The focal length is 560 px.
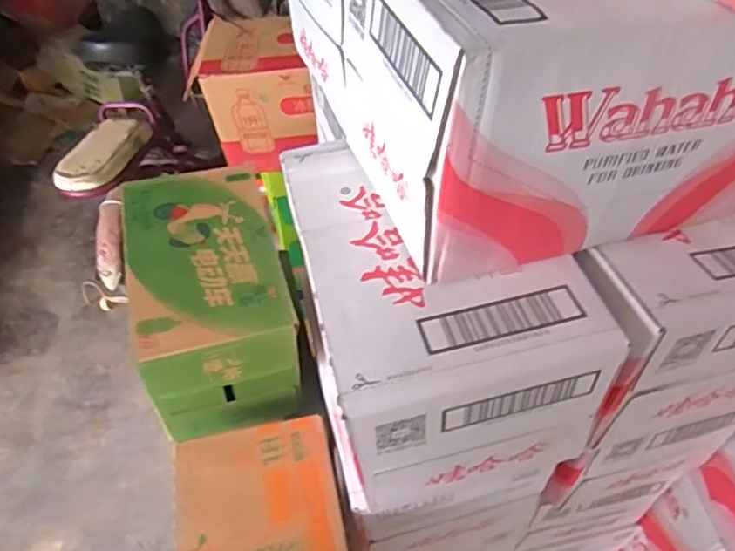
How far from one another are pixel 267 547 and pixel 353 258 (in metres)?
0.327

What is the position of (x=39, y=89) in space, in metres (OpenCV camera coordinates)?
(-1.308, -0.743, 2.243)

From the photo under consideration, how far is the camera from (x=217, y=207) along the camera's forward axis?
0.763 metres

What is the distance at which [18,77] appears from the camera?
2155 millimetres

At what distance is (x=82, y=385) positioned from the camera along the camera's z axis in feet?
5.093

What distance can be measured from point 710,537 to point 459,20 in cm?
83.3

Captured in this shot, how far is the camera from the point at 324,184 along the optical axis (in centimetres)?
65.5

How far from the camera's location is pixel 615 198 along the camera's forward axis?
0.511 m

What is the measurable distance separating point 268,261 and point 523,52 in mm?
422

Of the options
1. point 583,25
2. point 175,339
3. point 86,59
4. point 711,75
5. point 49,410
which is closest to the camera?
point 583,25

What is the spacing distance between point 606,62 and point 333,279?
0.981 feet

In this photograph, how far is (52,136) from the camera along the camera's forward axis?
2.116 metres

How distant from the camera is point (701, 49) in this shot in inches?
16.92

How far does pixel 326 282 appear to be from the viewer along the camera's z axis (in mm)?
556

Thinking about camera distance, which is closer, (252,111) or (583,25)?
(583,25)

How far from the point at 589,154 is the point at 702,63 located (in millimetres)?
103

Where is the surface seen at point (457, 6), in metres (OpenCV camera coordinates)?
(0.065, -0.194, 0.407)

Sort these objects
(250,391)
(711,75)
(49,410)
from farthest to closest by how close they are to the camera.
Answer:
(49,410)
(250,391)
(711,75)

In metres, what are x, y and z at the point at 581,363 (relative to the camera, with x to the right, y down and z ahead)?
(0.185, 0.076, 0.492)

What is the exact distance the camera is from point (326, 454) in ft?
2.187

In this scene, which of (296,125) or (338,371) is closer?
(338,371)

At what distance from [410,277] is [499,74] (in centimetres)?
22.2
